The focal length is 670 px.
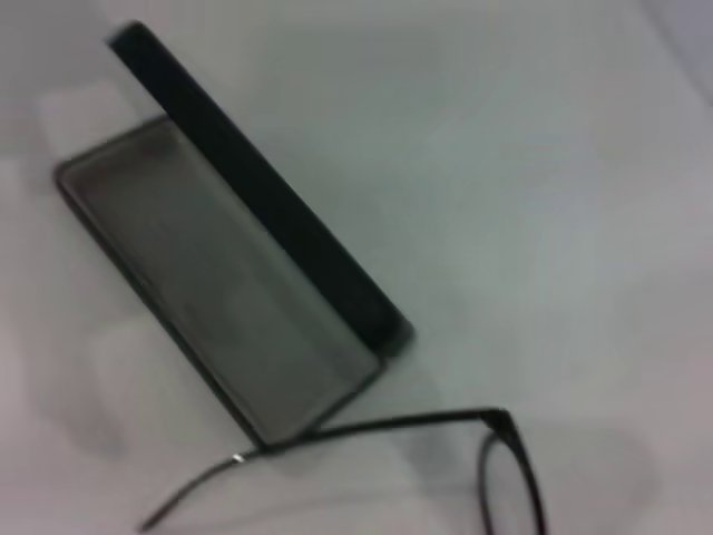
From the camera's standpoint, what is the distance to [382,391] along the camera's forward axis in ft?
1.036

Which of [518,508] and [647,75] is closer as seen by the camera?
[518,508]

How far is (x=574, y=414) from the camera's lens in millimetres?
332

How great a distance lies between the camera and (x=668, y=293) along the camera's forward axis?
0.375 meters

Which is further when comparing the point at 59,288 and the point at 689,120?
the point at 689,120

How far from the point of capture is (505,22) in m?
0.444

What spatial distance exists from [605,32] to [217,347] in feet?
1.103

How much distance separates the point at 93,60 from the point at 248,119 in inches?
3.43

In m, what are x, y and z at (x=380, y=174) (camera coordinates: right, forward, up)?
(0.009, 0.369, 0.052)

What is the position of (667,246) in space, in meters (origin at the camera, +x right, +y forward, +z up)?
(0.174, 0.389, 0.013)

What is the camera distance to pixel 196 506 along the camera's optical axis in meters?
0.281

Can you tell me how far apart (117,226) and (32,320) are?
0.057m

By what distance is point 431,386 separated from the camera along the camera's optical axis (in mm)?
322

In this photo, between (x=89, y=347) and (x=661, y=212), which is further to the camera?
(x=661, y=212)

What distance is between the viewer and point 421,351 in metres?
0.328

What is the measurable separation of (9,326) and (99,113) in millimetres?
118

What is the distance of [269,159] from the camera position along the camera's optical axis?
1.173 feet

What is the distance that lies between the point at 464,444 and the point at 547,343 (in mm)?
70

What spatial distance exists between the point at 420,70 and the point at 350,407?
212 mm

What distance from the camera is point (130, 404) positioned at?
292mm

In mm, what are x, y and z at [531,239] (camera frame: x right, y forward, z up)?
(92, 371, 17)
